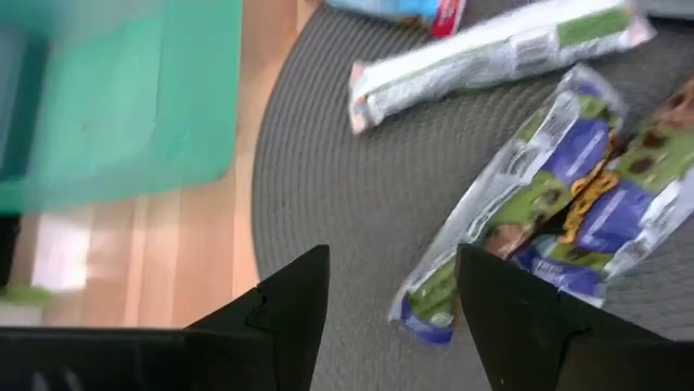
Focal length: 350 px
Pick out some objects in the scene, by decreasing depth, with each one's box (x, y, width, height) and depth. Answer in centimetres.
1. green plastic bin: [0, 0, 242, 212]; 28.8 cm
2. gray round placemat: [253, 7, 441, 384]; 19.1 cm
3. white snack bar wrapper: [348, 0, 307, 134]; 15.4 cm
4. green snack bar wrapper: [388, 65, 239, 278]; 14.2 cm
5. green snack bar wrapper: [514, 77, 180, 229]; 12.6 cm

